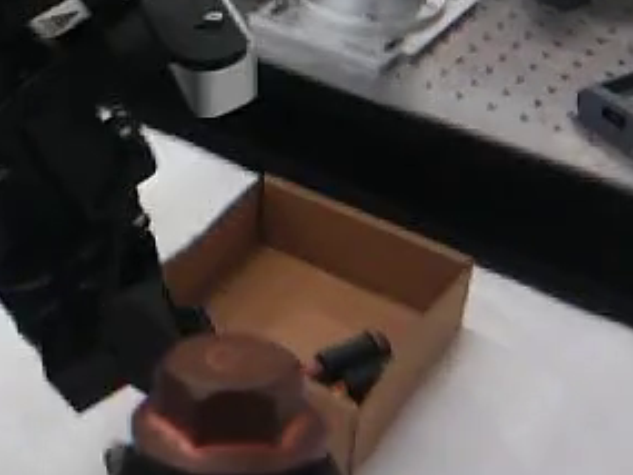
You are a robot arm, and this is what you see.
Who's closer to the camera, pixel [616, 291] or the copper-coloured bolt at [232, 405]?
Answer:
The copper-coloured bolt at [232, 405].
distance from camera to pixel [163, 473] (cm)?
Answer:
9.7 cm.
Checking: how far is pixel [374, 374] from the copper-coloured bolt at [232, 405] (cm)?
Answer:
52.5 cm.
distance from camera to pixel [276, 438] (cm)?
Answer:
10.2 cm.
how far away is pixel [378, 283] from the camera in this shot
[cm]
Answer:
69.7 cm.
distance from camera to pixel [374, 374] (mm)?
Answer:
620 mm.
